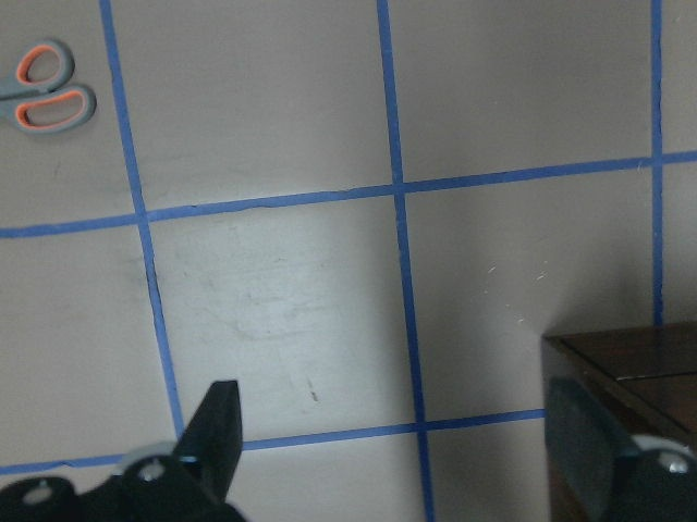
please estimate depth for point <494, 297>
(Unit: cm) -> 48.8 centimeters.
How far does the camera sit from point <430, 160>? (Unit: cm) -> 46.7 centimeters.
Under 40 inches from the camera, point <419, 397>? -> Yes.
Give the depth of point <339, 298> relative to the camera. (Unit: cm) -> 48.7 centimeters.
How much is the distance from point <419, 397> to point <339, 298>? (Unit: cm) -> 12.8 centimeters.
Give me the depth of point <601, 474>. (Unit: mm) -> 110 millimeters.
